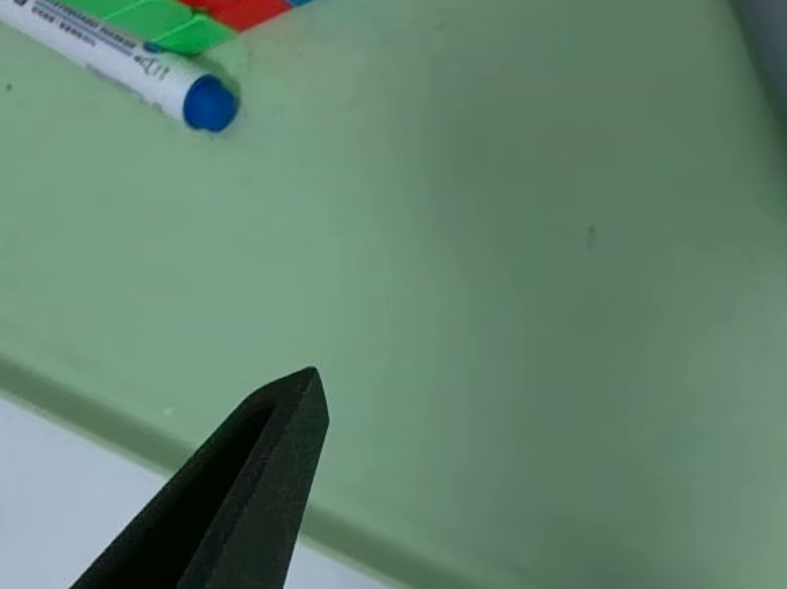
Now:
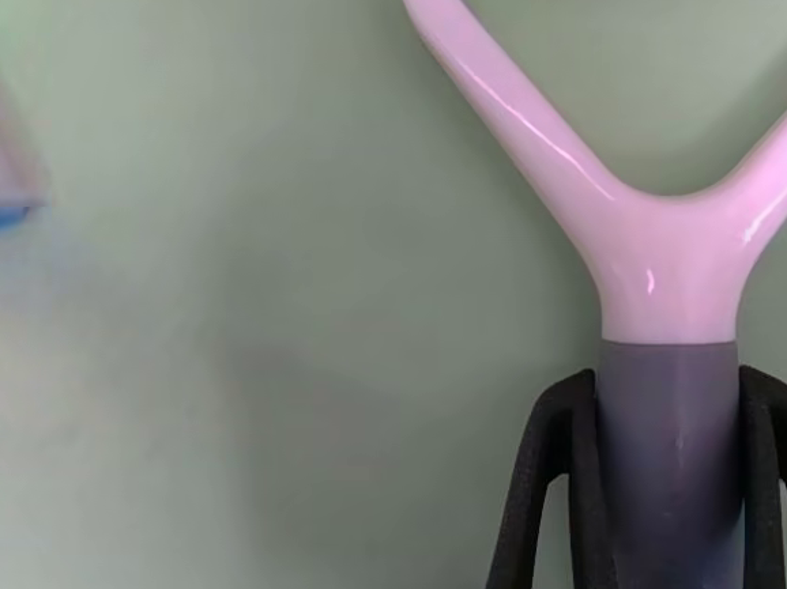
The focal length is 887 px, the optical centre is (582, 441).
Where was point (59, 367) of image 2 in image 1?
[342, 73]
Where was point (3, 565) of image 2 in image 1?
[300, 188]
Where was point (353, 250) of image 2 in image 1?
[497, 4]
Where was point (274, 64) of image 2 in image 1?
out of view
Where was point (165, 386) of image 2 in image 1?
[395, 82]
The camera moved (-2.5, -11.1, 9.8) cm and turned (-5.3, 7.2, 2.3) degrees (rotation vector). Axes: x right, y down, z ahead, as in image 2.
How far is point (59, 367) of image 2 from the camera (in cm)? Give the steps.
In image 1: (342, 73)
Lens distortion: small
Corrected for the turn = (342, 73) rotated by (5.3, -7.2, -2.3) degrees = (185, -34)
Disparity in y = -34 − 367 = -401 px
Pixels from centre = -34 − 441 = -475 px
Depth = (focal length × move down − pixels from centre × move ahead) / disparity = (887 × (-11.1) − (-475) × 9.8) / (-401) = (-9845.7 − (-4655)) / (-401) = -5190.7 / (-401) = 12.9 cm
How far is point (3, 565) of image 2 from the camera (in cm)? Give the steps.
In image 1: (300, 188)
Lens distortion: small
Corrected for the turn = (300, 188) rotated by (5.3, -7.2, -2.3) degrees = (147, 96)
Disparity in y = 96 − 565 = -469 px
Pixels from centre = 96 − 441 = -345 px
Depth = (focal length × move down − pixels from centre × move ahead) / disparity = (887 × (-11.1) − (-345) × 9.8) / (-469) = (-9845.7 − (-3381)) / (-469) = -6464.7 / (-469) = 13.8 cm
